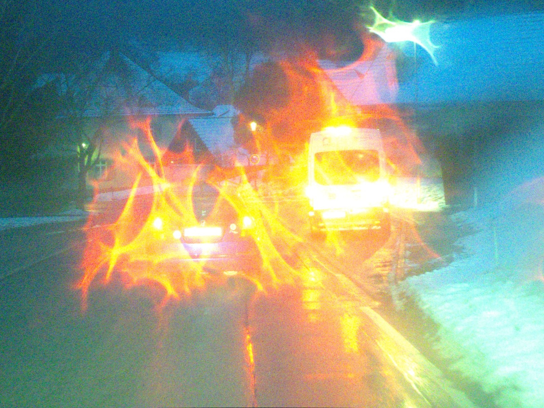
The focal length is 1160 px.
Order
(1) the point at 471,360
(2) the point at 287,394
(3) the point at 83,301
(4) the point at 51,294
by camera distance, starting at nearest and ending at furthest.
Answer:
(2) the point at 287,394
(1) the point at 471,360
(3) the point at 83,301
(4) the point at 51,294

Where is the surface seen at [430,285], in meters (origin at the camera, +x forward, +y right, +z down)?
(15.27, 2.08, 1.05)

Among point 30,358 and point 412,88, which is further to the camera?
point 412,88

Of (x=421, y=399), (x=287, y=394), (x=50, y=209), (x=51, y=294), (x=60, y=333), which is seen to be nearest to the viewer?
(x=421, y=399)

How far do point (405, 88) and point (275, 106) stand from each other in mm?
8148

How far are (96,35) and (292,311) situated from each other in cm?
2799

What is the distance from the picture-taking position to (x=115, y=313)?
1441 centimetres

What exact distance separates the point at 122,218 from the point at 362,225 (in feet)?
41.7

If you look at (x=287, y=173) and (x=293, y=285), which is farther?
(x=287, y=173)

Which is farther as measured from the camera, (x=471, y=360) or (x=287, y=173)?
(x=287, y=173)

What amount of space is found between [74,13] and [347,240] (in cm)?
1625

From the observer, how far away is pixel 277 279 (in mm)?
16300

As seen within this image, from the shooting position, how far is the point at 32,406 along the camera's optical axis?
834 cm

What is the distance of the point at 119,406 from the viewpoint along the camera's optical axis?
8080mm

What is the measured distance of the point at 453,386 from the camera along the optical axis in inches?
343

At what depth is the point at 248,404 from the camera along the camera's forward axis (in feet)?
26.7

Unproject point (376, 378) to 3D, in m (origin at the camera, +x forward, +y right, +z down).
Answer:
(9.08, 0.81, 1.35)

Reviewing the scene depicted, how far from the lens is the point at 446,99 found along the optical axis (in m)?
68.2

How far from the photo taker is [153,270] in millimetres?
16290

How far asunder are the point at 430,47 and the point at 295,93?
9.28m

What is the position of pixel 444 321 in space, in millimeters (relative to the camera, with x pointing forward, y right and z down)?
(11180, 1649, 1117)

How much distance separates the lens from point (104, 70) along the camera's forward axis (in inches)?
1718

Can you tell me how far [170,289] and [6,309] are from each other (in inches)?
88.5
